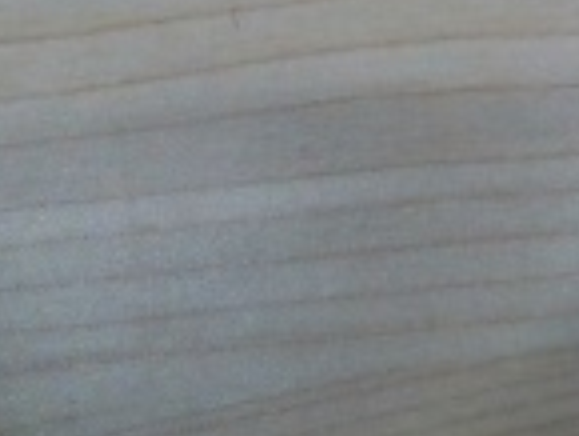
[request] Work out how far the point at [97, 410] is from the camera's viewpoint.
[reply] 95 mm
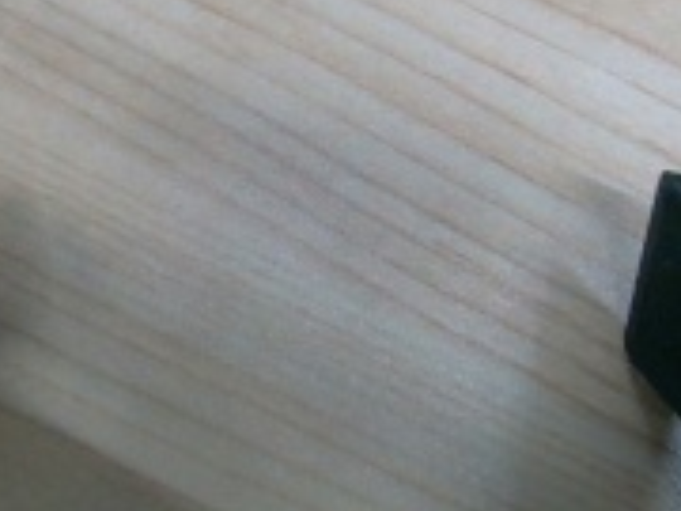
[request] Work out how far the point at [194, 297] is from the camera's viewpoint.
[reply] 103 mm
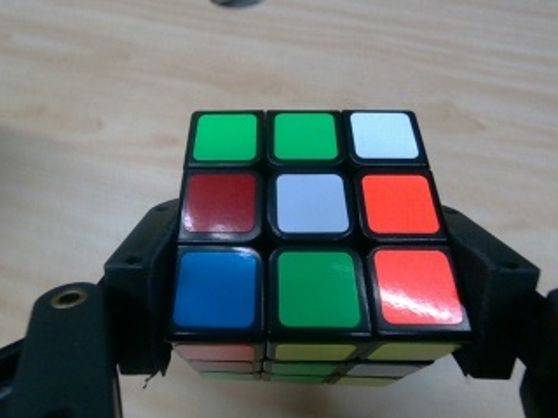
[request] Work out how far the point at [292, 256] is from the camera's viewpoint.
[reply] 67 mm
